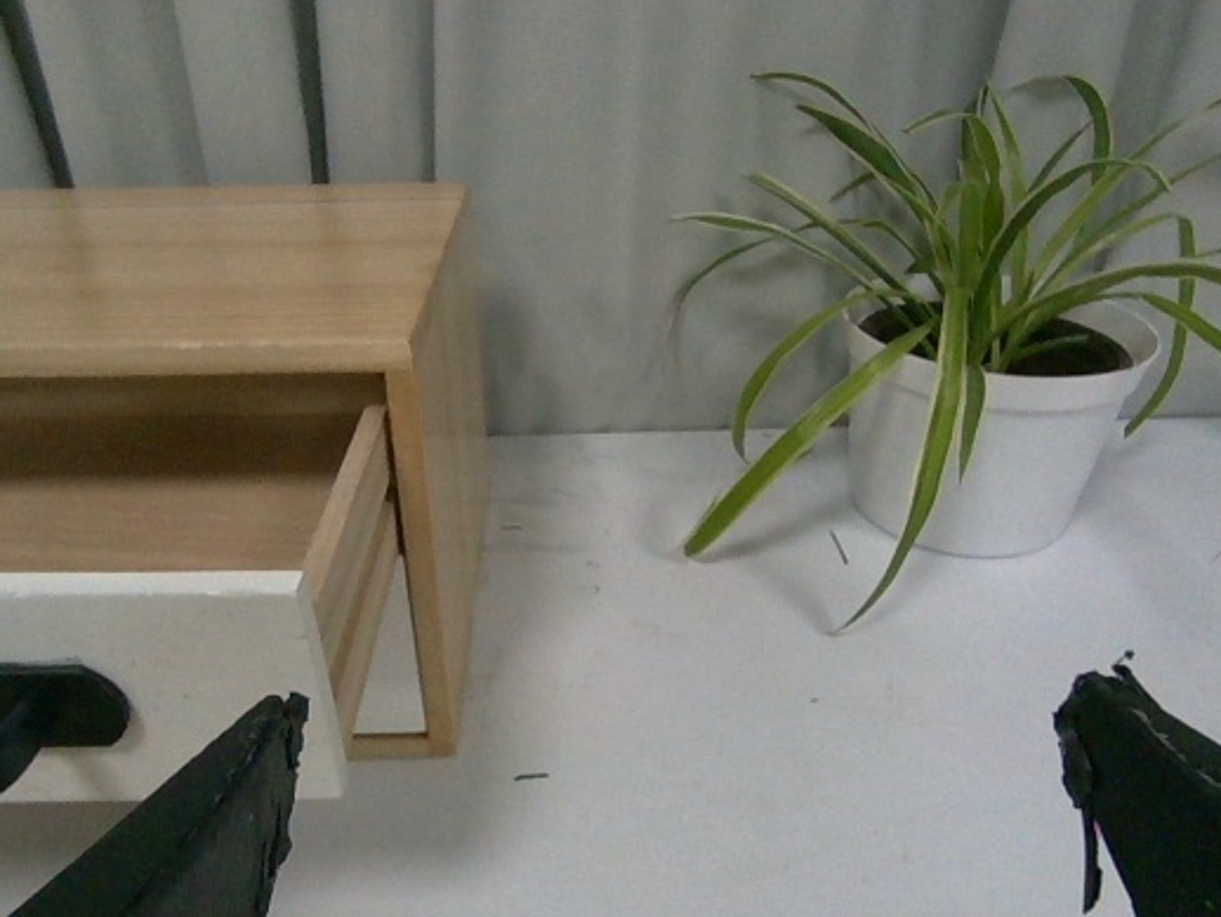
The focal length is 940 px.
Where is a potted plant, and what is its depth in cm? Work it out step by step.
Location: (1033, 324)
Endpoints: (995, 551), (999, 94)
Apparent size = sqrt((999 - 995)**2 + (551 - 94)**2) = 457 px
True size ~ 27.4 cm
Depth = focal length * true size / apparent size = 940 * 27.4 / 457 = 56.4 cm
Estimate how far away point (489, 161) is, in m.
0.597
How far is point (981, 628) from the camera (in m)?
0.519
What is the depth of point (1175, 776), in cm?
8.3
